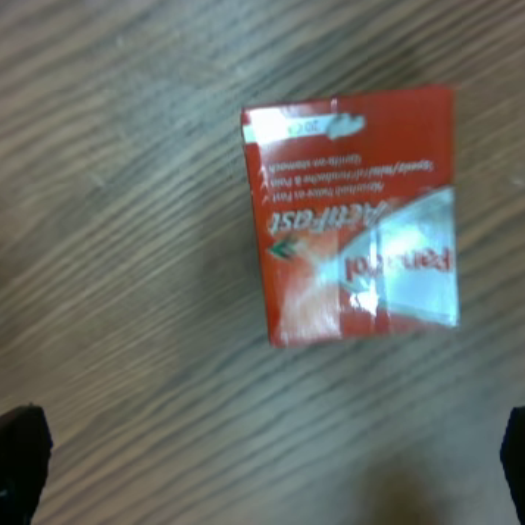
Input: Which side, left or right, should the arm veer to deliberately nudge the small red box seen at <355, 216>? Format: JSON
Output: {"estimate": "right"}
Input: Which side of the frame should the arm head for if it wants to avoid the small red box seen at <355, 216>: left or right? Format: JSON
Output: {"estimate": "left"}
